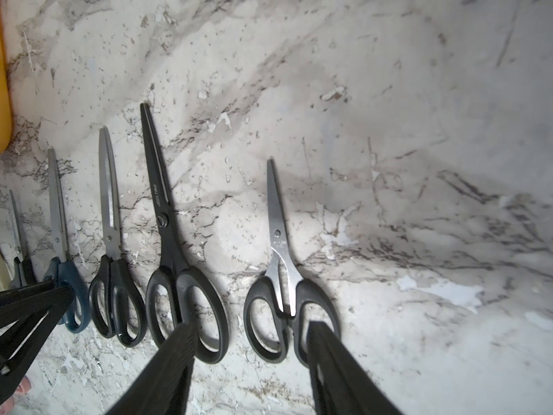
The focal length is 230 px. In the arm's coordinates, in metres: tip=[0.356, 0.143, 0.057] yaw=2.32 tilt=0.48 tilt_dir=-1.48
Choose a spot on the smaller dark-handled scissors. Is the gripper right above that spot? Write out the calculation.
Smaller dark-handled scissors: at (306, 293)
Going straight down, the gripper lands at: (277, 281)
Offset right in the picture ≈ 0.017 m
Offset up in the picture ≈ -0.001 m
Picture right, in the arm's axes = (cos(yaw), sin(yaw)) = (cos(2.32), sin(2.32)) = (-0.681, 0.732)
Picture up, in the arm's axes = (-sin(yaw), cos(yaw)) = (-0.732, -0.681)
Move = offset right * picture right + offset up * picture up = 0.017 * (-0.681, 0.732) + (-0.001) * (-0.732, -0.681) = (-0.011, 0.013) m
New position = tip + move = (0.356, 0.143) + (-0.011, 0.013) = (0.345, 0.156) m
Distance to move = sqrt((-0.011)^2 + 0.013^2) = 0.017 m
Lined up (within 0.02 m)? 0.017 < 0.02, so yes
